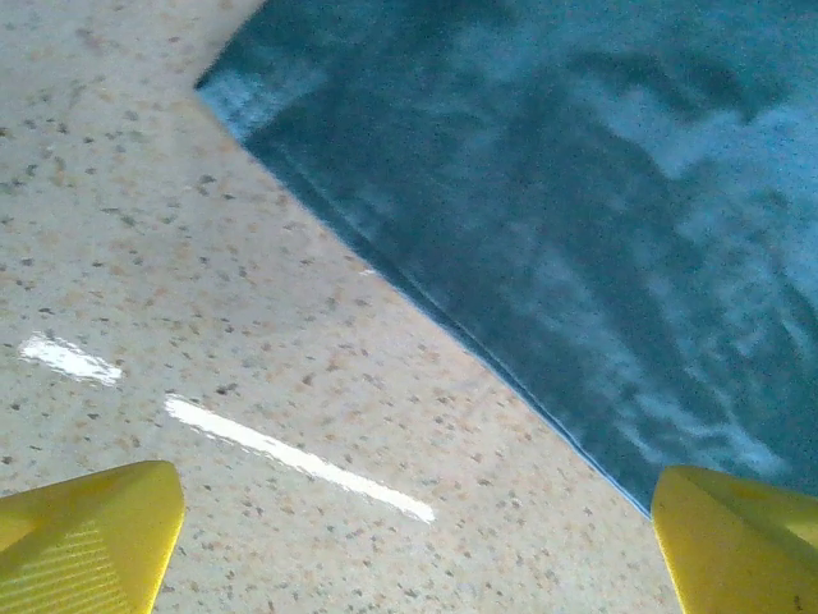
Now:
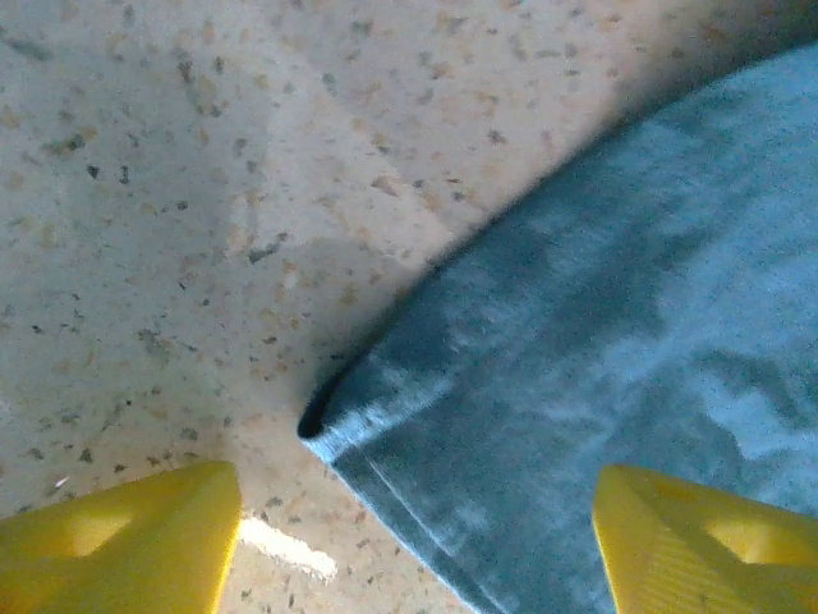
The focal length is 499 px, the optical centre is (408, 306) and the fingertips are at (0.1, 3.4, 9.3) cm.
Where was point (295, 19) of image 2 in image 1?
out of view
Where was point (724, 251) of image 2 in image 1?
out of view
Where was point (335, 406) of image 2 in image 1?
[218, 66]
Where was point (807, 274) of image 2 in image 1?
out of view
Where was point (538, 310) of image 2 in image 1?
[387, 6]
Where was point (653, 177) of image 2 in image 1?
out of view
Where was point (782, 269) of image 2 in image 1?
out of view
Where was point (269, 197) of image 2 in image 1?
out of view
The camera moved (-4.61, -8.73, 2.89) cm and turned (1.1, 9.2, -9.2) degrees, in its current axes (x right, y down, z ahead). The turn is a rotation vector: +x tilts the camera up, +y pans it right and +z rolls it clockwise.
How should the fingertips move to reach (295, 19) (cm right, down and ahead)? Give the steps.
In image 1: out of view, so can't triangulate
Depth by eye ≈ 8.0 cm
Right of the camera = (x − centre x) × depth ÷ focal length = (295 − 408) × 8.0 ÷ 499 = -1.8 cm
Down from the camera = (y − centre y) × depth ÷ focal length = (19 − 306) × 8.0 ÷ 499 = -4.6 cm
From the fingertips = (right, down, depth) − fingertips = (-1.8, -4.6, 8.0) − (0.1, 3.4, 9.3) = (-1.9, -8.0, -1.3) cm
Would closing now pinch that exact spot? no
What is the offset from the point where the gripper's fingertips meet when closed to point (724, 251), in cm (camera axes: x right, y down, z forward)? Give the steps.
In image 1: out of view, so can't triangulate
Depth by eye ≈ 12.7 cm
Right of the camera = (x − centre x) × depth ÷ focal length = (724 − 408) × 12.7 ÷ 499 = 8.0 cm
Down from the camera = (y − centre y) × depth ÷ focal length = (251 − 306) × 12.7 ÷ 499 = -1.4 cm
From the fingertips = (right, down, depth) − fingertips = (8.0, -1.4, 12.7) − (0.1, 3.4, 9.3) = (7.9, -4.8, 3.4) cm
Would closing now pinch that exact spot? no
